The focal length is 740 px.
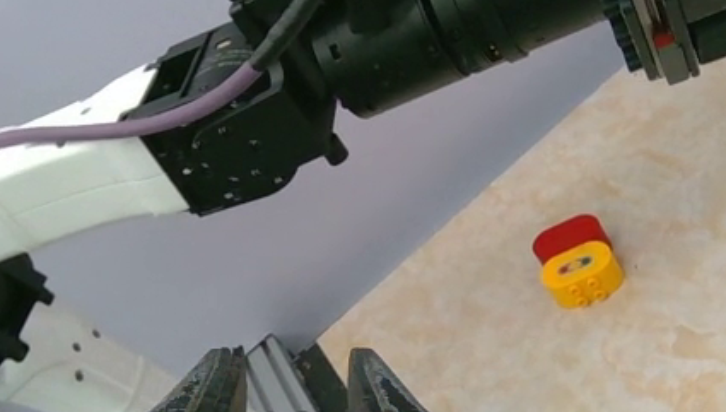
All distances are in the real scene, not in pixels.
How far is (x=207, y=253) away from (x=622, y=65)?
1.819ft

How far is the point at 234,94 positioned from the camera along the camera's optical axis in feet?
0.960

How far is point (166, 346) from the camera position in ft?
2.747

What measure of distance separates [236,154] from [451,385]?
433 millimetres

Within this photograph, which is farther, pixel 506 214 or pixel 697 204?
pixel 506 214

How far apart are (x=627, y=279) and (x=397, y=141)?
31.4 cm

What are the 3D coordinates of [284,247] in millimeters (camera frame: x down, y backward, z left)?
(48, -854, 93)

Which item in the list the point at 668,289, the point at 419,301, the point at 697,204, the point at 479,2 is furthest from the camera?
the point at 419,301

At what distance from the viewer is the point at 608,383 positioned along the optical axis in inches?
23.32

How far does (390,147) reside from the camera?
861mm

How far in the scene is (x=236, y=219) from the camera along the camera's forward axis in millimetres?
817

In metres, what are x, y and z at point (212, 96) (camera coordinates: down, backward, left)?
(-0.043, -0.293, 0.060)

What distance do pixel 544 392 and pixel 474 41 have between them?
415 millimetres

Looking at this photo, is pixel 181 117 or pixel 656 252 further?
pixel 656 252

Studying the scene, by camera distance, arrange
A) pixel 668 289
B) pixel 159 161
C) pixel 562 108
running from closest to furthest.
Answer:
pixel 159 161 → pixel 668 289 → pixel 562 108

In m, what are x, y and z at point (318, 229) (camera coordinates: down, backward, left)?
(0.029, -0.864, 0.054)

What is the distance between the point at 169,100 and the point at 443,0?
0.396ft

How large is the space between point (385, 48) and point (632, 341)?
0.417 metres

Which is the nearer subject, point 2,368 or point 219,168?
point 219,168

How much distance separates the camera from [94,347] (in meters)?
0.473

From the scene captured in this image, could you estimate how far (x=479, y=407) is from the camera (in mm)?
644

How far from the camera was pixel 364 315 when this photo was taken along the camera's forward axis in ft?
2.681

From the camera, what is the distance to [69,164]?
331 millimetres
